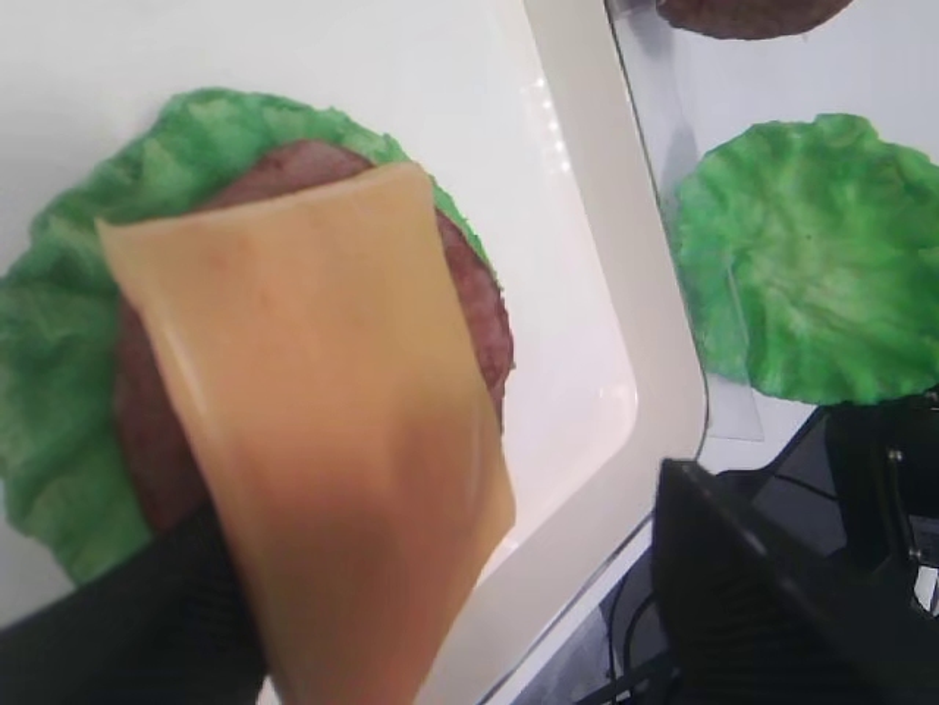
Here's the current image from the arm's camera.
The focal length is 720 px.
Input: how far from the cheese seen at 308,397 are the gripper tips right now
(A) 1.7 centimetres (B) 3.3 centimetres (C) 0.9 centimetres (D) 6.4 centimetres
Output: (B)
